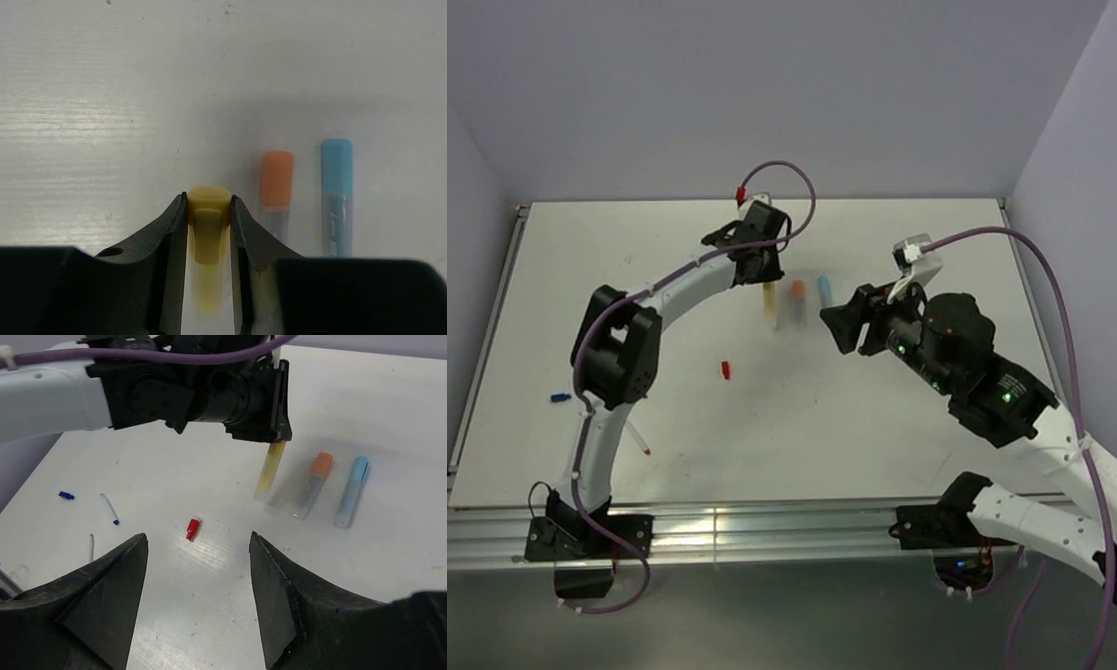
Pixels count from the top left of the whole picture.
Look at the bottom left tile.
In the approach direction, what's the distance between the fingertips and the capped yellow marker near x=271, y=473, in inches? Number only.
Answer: 9.9
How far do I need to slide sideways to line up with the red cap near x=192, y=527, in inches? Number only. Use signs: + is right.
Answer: -0.8
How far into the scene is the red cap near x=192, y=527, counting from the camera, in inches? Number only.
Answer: 19.8
